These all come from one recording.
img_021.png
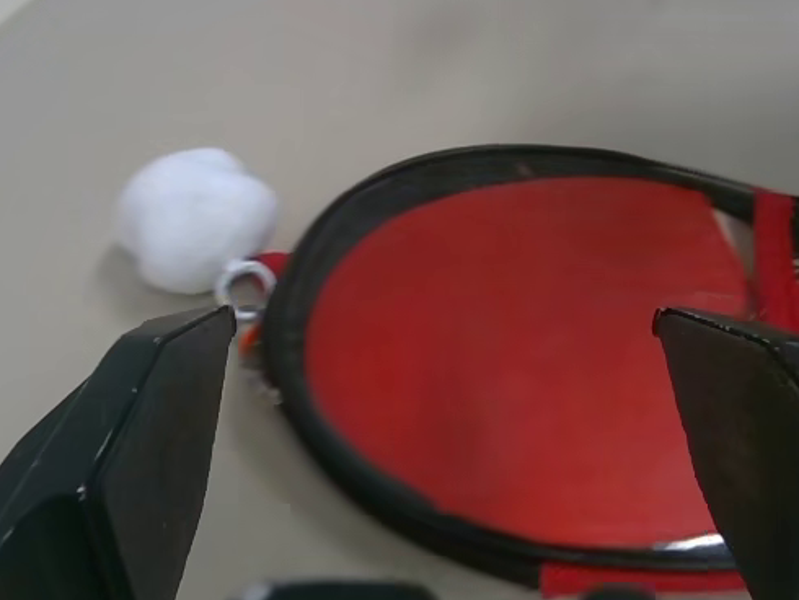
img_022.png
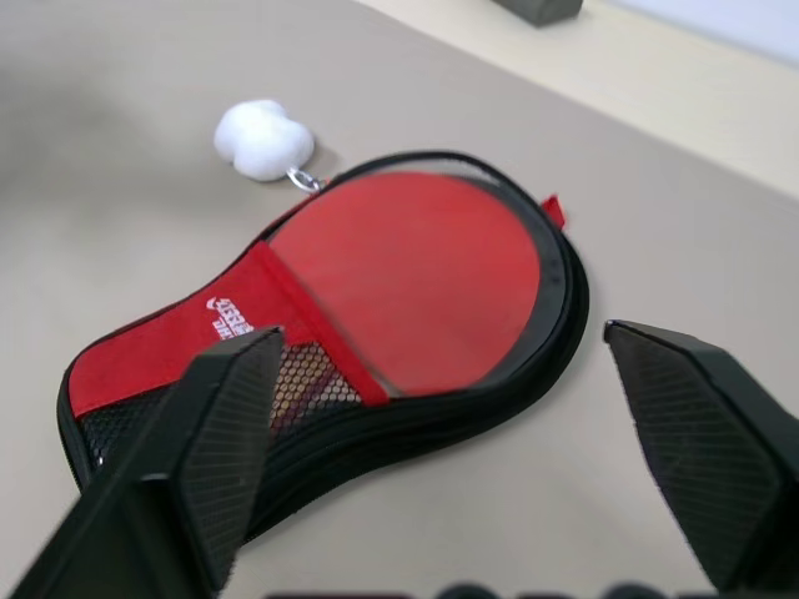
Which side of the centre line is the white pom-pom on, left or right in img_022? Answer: Left.
